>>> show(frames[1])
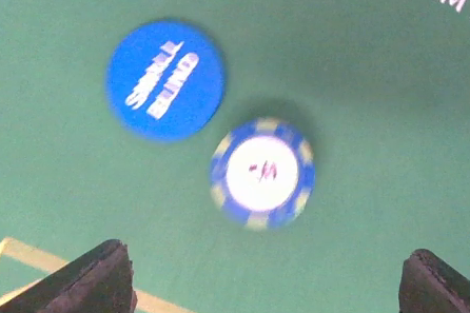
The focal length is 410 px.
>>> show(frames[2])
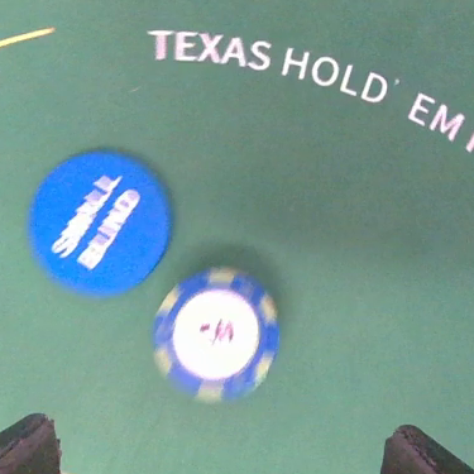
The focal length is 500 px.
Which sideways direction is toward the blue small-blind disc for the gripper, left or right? left
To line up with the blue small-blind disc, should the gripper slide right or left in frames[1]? left
